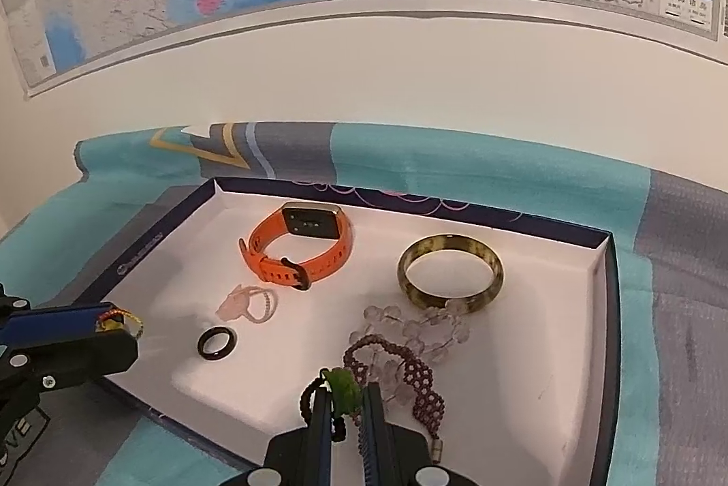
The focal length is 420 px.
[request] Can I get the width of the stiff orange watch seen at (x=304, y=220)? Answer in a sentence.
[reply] The real width of the stiff orange watch seen at (x=304, y=220) is roughly 68 millimetres.
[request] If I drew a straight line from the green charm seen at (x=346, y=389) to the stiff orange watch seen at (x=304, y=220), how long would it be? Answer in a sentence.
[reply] The 3D distance between the green charm seen at (x=346, y=389) and the stiff orange watch seen at (x=304, y=220) comes to 181 millimetres.
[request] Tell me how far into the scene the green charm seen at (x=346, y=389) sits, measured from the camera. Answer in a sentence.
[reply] In this image, the depth of the green charm seen at (x=346, y=389) is roughly 120 millimetres.
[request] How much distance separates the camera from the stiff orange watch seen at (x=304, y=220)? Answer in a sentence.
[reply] The camera sees the stiff orange watch seen at (x=304, y=220) at a depth of 280 millimetres.
